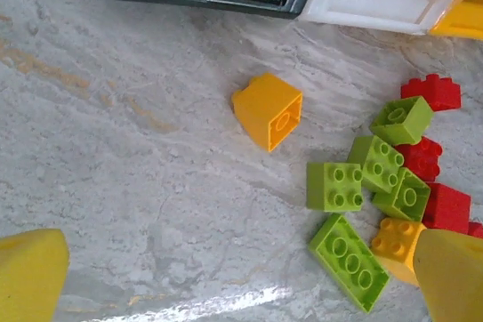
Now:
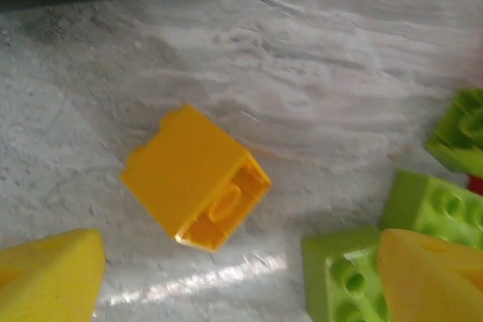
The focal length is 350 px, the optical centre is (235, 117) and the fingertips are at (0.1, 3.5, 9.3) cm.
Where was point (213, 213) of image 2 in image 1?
[277, 125]
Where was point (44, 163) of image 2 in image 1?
[189, 89]
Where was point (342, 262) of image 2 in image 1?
[334, 166]
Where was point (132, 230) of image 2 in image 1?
[225, 136]
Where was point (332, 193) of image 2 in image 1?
[323, 141]
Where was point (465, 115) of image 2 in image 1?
[390, 112]
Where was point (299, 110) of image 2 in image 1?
[311, 93]
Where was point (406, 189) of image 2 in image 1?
[360, 145]
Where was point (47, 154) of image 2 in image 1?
[191, 85]
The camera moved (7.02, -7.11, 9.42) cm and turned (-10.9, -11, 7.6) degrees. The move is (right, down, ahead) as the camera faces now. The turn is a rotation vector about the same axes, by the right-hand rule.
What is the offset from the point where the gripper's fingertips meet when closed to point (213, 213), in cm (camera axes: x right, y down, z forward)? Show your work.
Match in image 1: (277, 125)
Lens distortion: small
Without the rotation = (277, 125) rotated by (10.9, 11, -7.6) degrees = (345, 46)
Shift in y = 46 - 213 = -167 px
Pixels from centre = 46 - 117 = -71 px
Depth = (focal length * move down - pixels from centre * move ahead) / shift = (350 * (-7.11) - (-71) * 9.42) / (-167) = (-2488.5 - (-668.82)) / (-167) = -1819.68 / (-167) = 10.9 cm
Right of the camera = (x - centre x) * depth / focal length = (213 - 235) * 10.9 / 350 = -0.7 cm
Down from the camera = (y - centre y) * depth / focal length = (213 - 117) * 10.9 / 350 = 3.0 cm
Offset = (right, down, depth) - fingertips = (-0.7, 3.0, 10.9) - (0.1, 3.5, 9.3) = (-0.8, -0.5, 1.6) cm
Between the fingers? no
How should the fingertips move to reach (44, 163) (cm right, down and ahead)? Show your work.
Match in image 1: (189, 89)
Lens distortion: small
Without the rotation = (189, 89) rotated by (10.9, 11, -7.6) degrees = (248, 23)
Shift in x = 248 - 44 = 204 px
Pixels from centre = 248 - 235 = 13 px
Depth = (focal length * move right - pixels from centre * move ahead) / shift = (350 * 7.02 - 13 * 9.42) / 204 = (2457 - 122.46) / 204 = 2334.54 / 204 = 11.4 cm
Right of the camera = (x - centre x) * depth / focal length = (44 - 235) * 11.4 / 350 = -6.2 cm
Down from the camera = (y - centre y) * depth / focal length = (163 - 117) * 11.4 / 350 = 1.5 cm
Offset = (right, down, depth) - fingertips = (-6.2, 1.5, 11.4) - (0.1, 3.5, 9.3) = (-6.3, -2.0, 2.1) cm
Between the fingers? no
